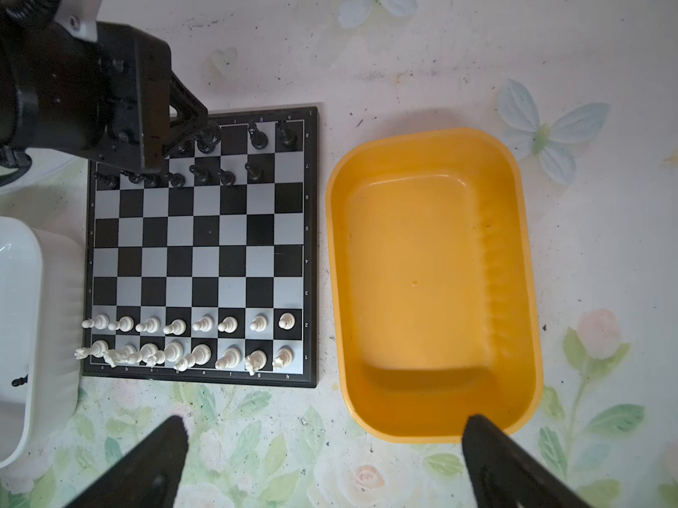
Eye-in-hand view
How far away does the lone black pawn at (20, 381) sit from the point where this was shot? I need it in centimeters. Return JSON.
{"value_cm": 31.5}

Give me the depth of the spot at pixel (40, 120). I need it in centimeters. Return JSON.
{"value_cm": 12.2}

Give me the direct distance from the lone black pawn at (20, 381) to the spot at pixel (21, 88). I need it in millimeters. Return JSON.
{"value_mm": 381}

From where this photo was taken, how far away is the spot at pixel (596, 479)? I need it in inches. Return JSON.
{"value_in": 11.1}

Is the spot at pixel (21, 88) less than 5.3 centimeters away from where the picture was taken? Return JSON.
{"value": false}

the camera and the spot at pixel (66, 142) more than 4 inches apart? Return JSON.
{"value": true}

